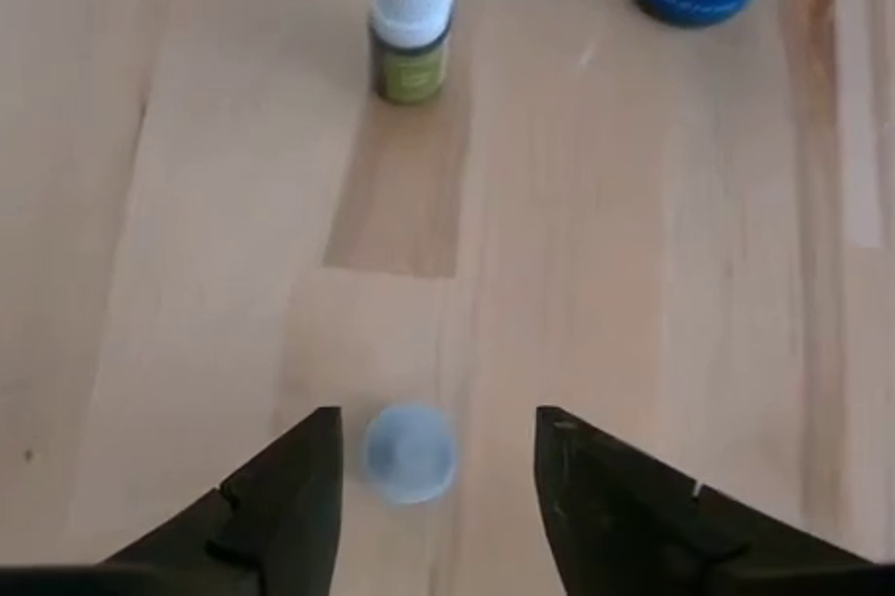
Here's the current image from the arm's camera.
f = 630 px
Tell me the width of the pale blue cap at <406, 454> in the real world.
2.0 cm
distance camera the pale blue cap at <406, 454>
13.5 cm
